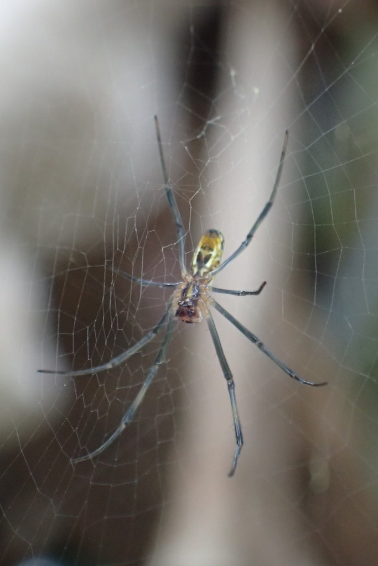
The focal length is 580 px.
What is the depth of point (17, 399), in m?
0.086
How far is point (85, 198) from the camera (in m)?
0.097
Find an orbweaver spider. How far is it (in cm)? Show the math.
Pixel: (193, 308)
Edge pixels: (89, 458), (287, 133)
Span in the image = √((287 − 89)² + (458 − 133)²) = 381 px
Actual span ≈ 5.0 cm
Distance from the camera = focal length × actual span ÷ span in the image = 580 × 5.0 ÷ 381 = 7.6 cm
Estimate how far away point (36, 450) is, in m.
0.080
